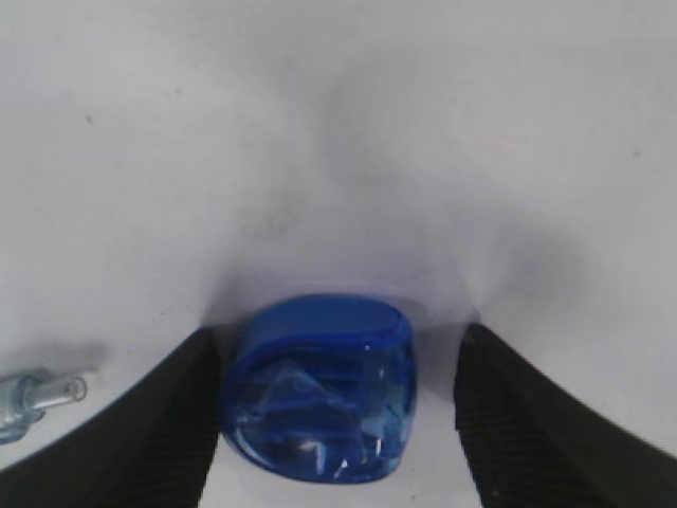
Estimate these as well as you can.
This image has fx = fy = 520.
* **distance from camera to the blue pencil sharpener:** 10.1 centimeters
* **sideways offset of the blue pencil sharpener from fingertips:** 0.4 centimeters left
